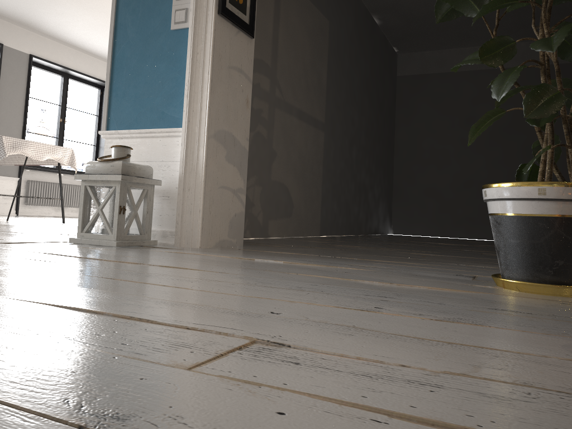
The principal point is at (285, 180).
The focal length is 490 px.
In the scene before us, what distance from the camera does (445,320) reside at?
869 mm

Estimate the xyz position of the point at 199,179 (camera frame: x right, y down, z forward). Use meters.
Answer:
(-0.43, -0.01, 2.42)

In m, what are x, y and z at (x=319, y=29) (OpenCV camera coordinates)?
(0.34, -1.52, 4.98)

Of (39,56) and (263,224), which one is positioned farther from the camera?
(39,56)

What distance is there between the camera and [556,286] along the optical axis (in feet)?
4.20

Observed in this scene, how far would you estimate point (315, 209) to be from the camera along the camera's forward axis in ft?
16.2

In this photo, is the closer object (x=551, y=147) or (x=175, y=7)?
(x=551, y=147)

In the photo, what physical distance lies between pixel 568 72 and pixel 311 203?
482cm

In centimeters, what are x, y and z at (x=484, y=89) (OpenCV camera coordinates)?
(306, -141, 762)

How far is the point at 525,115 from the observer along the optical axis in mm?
1328

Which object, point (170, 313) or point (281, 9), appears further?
point (281, 9)

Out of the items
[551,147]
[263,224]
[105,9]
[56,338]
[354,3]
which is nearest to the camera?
[56,338]

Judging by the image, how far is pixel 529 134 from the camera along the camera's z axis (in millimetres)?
7303

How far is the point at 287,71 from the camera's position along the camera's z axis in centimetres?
431

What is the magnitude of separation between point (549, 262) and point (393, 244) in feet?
9.07

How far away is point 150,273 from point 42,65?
843 cm

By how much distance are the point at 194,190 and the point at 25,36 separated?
23.4ft

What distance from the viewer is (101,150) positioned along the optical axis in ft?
31.5

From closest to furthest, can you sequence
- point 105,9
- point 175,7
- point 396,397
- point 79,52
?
point 396,397
point 175,7
point 105,9
point 79,52

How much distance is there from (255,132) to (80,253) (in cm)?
218

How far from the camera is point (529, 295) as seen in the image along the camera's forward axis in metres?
1.28

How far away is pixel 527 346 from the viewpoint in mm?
707

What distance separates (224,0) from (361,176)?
13.7 ft
